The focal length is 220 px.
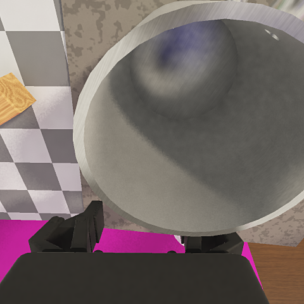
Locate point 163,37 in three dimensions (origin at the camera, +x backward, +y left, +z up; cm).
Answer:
(-13.3, -0.7, 7.1)

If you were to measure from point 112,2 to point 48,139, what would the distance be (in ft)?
0.387

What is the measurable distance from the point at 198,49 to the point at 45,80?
0.110 m

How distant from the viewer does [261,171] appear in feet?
0.294

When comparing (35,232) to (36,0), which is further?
(35,232)

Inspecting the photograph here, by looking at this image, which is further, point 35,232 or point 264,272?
point 264,272

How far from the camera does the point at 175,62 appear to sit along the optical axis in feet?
0.463

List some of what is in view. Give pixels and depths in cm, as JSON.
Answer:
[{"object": "mug", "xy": [213, 116], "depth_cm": 15.0}, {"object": "cube", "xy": [2, 98], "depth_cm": 14.4}]

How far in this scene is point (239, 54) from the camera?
13.3cm

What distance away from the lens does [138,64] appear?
0.469 ft

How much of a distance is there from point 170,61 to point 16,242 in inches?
26.07

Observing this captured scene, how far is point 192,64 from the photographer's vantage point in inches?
5.55

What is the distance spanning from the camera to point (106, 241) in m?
0.590

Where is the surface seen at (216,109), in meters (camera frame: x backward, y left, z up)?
(-0.153, -0.046, 0.030)

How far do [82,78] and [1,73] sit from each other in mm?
59

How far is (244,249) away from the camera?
559 millimetres

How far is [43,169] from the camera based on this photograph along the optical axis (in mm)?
209

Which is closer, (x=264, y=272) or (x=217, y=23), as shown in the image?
(x=217, y=23)
